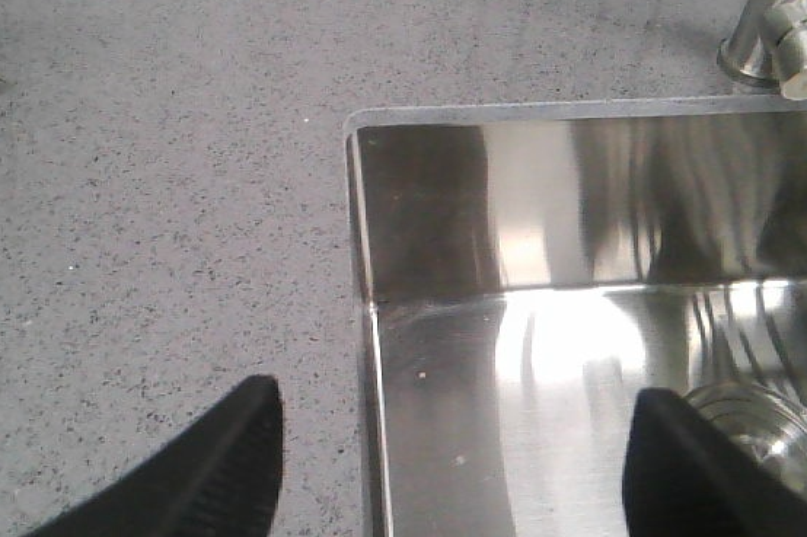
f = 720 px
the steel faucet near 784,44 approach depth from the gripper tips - 348 millimetres
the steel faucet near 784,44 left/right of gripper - Right
